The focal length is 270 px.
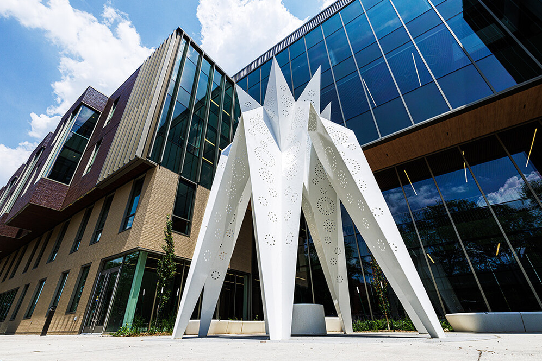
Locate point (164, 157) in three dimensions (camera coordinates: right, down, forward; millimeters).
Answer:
(-6178, -1348, 15445)

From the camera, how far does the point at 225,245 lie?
872cm

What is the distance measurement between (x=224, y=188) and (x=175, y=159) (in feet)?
29.8

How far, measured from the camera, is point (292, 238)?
21.6ft

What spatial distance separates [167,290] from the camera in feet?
40.9

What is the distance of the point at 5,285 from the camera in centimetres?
2299

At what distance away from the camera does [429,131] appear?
12.2 meters

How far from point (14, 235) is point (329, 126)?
1157 inches

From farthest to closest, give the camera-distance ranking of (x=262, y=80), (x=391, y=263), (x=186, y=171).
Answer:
(x=262, y=80), (x=186, y=171), (x=391, y=263)

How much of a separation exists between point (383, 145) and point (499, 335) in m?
8.29

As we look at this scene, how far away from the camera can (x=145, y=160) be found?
14.3 metres

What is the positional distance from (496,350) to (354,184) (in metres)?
4.58

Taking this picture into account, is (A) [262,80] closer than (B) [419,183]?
No

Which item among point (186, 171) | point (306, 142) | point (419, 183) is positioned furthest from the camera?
point (186, 171)

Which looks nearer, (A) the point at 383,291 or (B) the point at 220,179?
(B) the point at 220,179

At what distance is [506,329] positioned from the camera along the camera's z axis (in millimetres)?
8112

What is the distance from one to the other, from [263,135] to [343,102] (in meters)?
8.87

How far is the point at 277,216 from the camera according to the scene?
696 cm

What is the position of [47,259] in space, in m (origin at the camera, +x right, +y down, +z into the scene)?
(-15.95, 5.67, 18.75)

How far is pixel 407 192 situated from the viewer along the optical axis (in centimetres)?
1427

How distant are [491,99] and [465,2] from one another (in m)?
6.11

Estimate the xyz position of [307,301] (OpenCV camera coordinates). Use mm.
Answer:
(2068, 6951, 15503)

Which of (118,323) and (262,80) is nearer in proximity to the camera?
(118,323)
